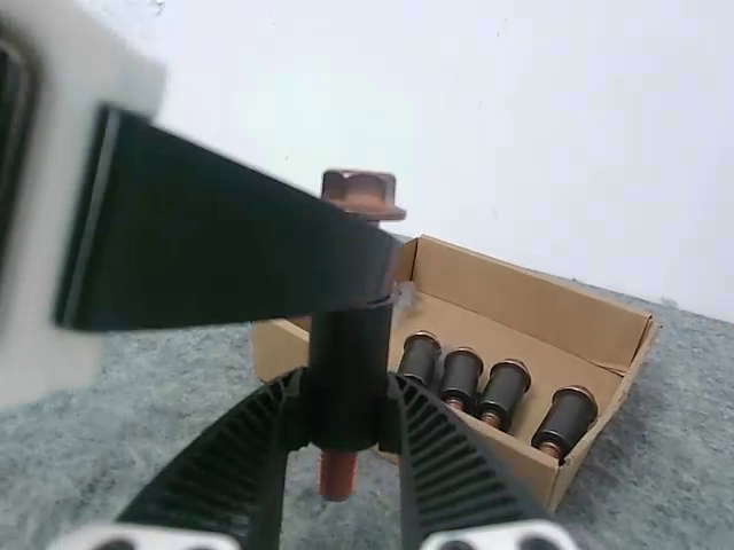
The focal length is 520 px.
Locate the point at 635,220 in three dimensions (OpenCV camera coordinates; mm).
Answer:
(194, -41, 389)

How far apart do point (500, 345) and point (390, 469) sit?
0.416 feet

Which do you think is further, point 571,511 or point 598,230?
point 598,230

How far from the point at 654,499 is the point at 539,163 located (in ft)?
0.860

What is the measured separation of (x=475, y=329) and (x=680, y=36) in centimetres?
23.5

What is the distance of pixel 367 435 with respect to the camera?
0.120 meters

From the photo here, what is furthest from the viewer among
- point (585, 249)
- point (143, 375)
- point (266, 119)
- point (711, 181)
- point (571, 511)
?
point (266, 119)

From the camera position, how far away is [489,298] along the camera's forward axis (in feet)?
1.107

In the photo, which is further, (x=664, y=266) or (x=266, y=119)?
(x=266, y=119)

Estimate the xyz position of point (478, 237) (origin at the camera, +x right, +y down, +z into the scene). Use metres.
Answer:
(0.088, -0.033, 0.452)

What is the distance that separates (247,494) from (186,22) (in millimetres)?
549

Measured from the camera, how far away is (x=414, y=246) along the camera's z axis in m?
0.355

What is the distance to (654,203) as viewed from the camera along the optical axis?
1.246 feet

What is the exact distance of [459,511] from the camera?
8.1 cm

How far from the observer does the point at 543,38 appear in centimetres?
37.6

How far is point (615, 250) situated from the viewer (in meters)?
0.403

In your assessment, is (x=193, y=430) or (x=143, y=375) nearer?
(x=193, y=430)

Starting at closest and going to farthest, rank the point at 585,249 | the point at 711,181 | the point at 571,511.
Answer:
the point at 571,511, the point at 711,181, the point at 585,249

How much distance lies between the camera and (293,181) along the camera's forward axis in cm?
52.4

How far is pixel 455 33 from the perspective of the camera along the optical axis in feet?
1.321

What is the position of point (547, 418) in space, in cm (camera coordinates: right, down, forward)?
(7.7, 6.5, 23.4)

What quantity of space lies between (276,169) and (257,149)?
29 mm

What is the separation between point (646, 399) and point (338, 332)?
0.782ft
